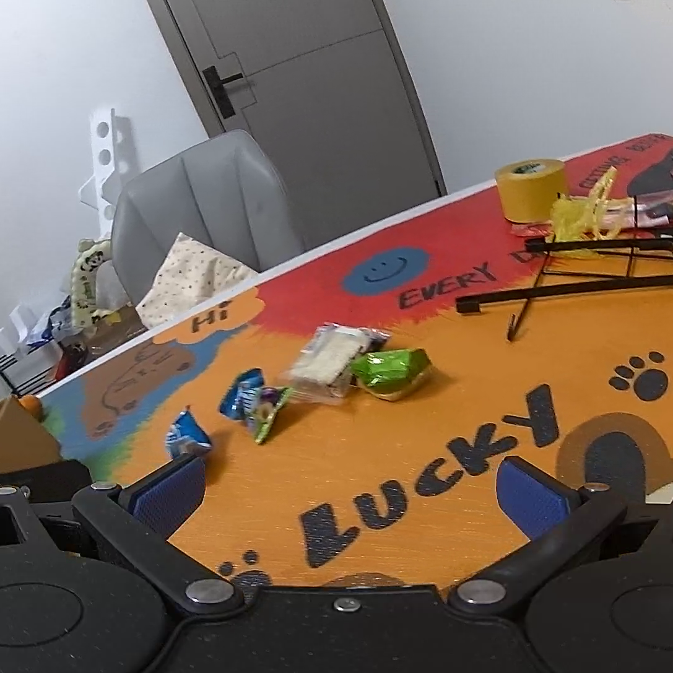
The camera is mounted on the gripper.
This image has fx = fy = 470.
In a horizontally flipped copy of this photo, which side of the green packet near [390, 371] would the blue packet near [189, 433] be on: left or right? right
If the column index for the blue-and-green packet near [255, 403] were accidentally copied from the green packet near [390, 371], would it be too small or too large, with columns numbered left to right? too large
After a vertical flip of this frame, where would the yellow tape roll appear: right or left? right
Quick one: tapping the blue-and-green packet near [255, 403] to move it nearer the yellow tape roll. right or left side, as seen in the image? left
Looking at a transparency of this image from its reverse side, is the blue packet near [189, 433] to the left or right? right
